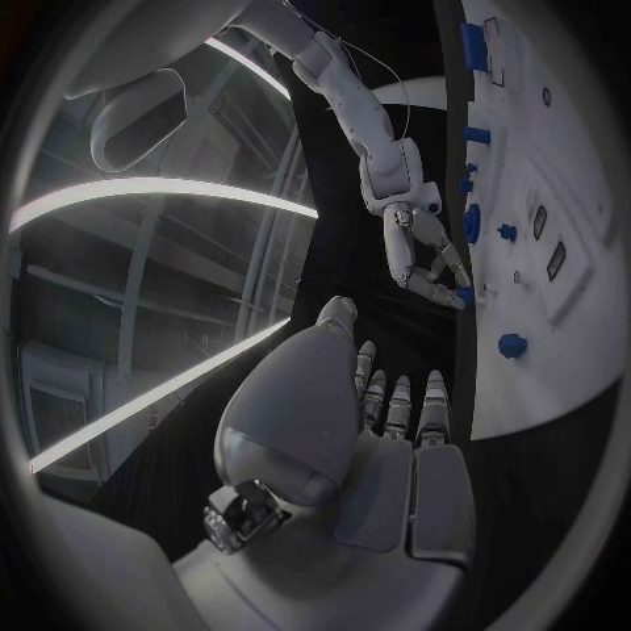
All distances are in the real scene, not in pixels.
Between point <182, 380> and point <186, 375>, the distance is 0.05 metres.
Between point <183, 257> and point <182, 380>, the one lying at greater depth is point <183, 257>.
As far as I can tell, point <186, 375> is 1.22 metres from the camera.
